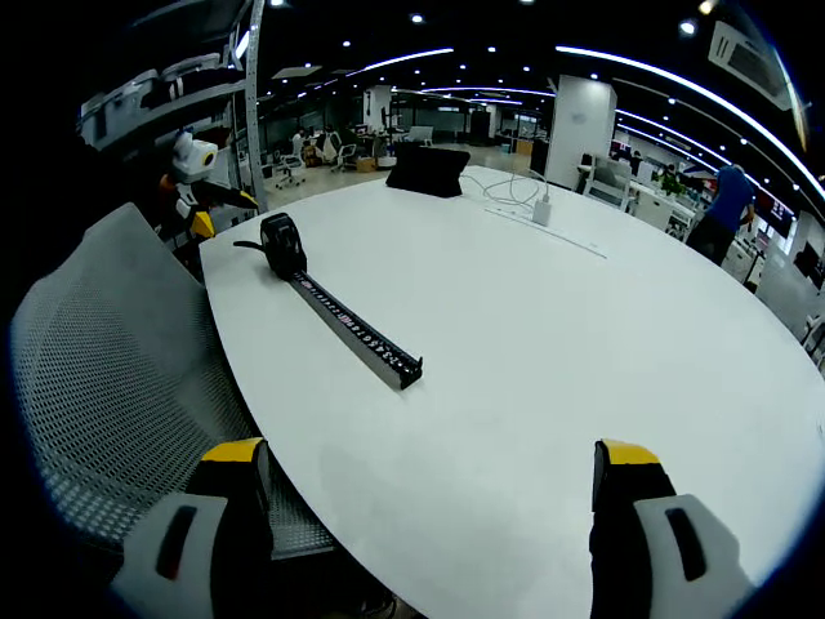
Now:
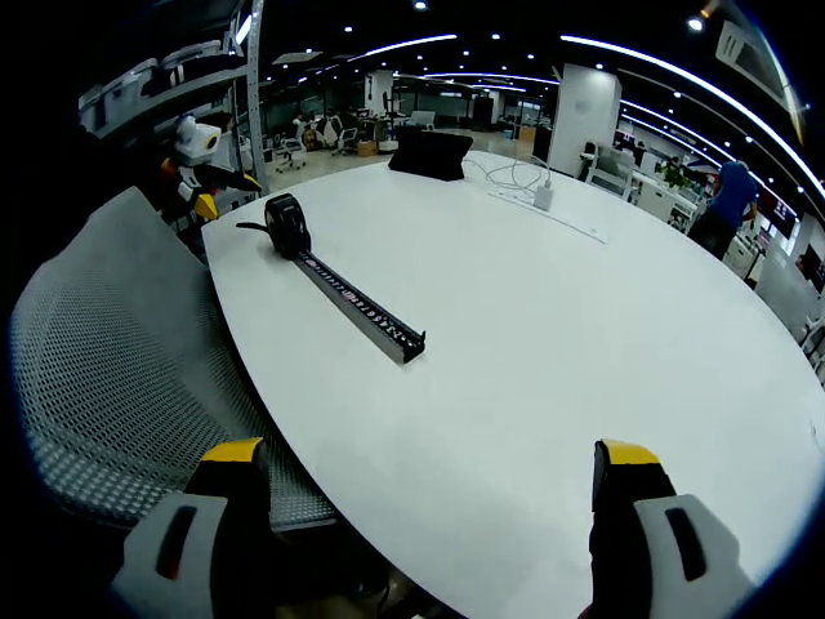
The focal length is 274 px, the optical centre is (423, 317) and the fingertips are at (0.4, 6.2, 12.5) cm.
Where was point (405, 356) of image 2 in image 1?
[401, 383]
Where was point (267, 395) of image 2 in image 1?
[262, 420]
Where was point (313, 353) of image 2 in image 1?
[309, 379]
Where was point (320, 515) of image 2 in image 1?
[317, 543]
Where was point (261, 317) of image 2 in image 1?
[255, 339]
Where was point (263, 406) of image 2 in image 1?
[259, 431]
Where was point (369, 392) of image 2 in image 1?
[365, 419]
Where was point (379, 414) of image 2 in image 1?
[376, 441]
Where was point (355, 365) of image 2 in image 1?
[350, 391]
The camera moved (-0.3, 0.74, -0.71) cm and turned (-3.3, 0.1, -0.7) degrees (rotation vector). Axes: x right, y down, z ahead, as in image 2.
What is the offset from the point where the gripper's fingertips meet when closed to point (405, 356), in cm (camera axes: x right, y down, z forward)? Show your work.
Same point in image 1: (401, 383)
Lens distortion: small
Corrected for the turn = (401, 383) rotated by (3.3, -0.1, 0.7) degrees = (400, 366)
Parallax in y = 366 − 356 = 10 px
Pixels from centre = 366 − 317 = 49 px
Depth = (focal length × move down − pixels from centre × move ahead) / parallax = (274 × 0.74 − 49 × (-0.71)) / 10 = (202.76 − (-34.79)) / 10 = 237.55 / 10 = 23.8 cm
Right of the camera = (x − centre x) × depth / focal length = (405 − 423) × 23.8 / 274 = -1.6 cm
Down from the camera = (y − centre y) × depth / focal length = (356 − 317) × 23.8 / 274 = 3.4 cm
From the fingertips = (right, down, depth) − fingertips = (-1.6, 3.4, 23.8) − (0.4, 6.2, 12.5) = (-2.0, -2.8, 11.3) cm
Between the fingers? no
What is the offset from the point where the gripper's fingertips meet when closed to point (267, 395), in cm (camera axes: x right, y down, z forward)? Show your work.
Same point in image 1: (262, 420)
Lens distortion: too large to triangulate
Depth ≈ 20.4 cm
Right of the camera ≈ -13.6 cm
Down from the camera ≈ 6.8 cm
From the fingertips = (right, down, depth) − fingertips = (-13.6, 6.8, 20.4) − (0.4, 6.2, 12.5) = (-14.0, 0.6, 7.9) cm
Between the fingers? no
